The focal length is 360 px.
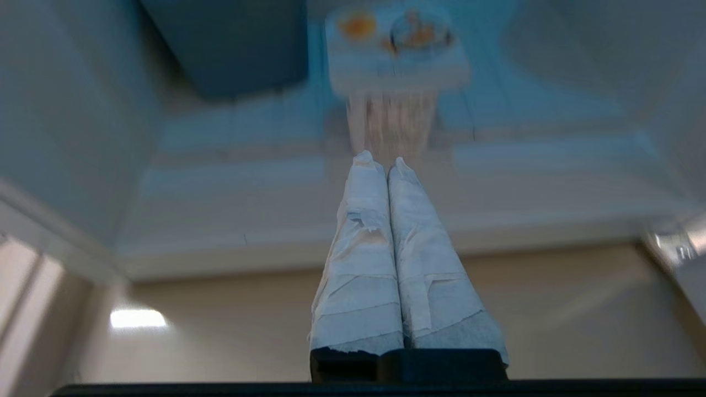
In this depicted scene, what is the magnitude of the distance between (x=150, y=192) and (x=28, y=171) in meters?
0.063

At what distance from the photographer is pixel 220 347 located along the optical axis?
213 millimetres

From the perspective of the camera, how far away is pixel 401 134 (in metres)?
0.198

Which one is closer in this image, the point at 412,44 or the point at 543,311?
the point at 412,44

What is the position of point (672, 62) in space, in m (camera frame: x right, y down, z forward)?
(0.175, -0.075, 0.195)

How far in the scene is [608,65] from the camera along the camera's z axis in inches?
9.42

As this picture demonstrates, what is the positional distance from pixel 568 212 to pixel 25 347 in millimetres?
306

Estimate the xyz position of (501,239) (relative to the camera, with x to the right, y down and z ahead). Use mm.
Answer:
(86, 23, 208)

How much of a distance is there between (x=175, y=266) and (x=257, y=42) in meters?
0.139

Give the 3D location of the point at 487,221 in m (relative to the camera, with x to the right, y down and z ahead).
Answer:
(0.073, 0.012, 0.197)

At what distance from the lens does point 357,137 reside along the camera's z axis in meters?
0.202

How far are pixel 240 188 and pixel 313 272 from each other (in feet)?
0.232

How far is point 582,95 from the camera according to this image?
0.240 m

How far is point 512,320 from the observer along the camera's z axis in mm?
216

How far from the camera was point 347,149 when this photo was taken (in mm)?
224

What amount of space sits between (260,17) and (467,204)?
15.5 cm

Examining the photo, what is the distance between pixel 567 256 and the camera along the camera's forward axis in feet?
0.772

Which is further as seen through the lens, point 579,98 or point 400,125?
point 579,98

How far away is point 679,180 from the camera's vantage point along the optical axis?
200 millimetres

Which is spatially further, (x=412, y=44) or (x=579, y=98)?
(x=579, y=98)

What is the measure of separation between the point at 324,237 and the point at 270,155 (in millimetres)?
64
